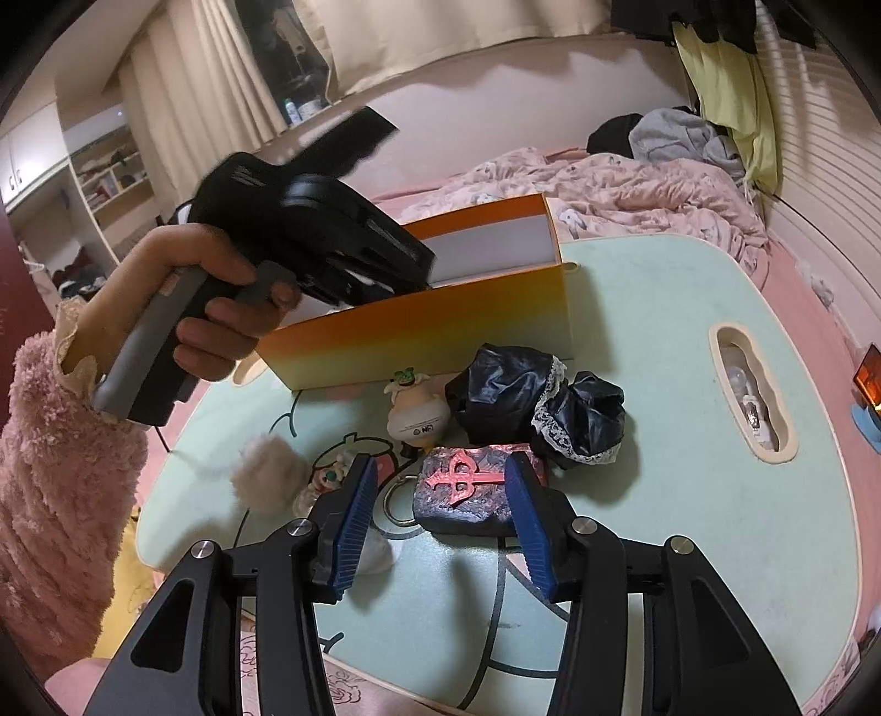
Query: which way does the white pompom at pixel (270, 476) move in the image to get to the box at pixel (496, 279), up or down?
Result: up
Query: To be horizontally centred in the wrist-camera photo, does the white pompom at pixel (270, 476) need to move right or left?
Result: right
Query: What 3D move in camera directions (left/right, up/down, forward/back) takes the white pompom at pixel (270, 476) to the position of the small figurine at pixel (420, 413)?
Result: right 10.3 centimeters / up 4.7 centimeters / back 1.8 centimeters
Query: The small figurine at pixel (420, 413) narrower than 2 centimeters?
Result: no
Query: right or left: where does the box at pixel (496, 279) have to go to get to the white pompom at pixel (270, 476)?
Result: left
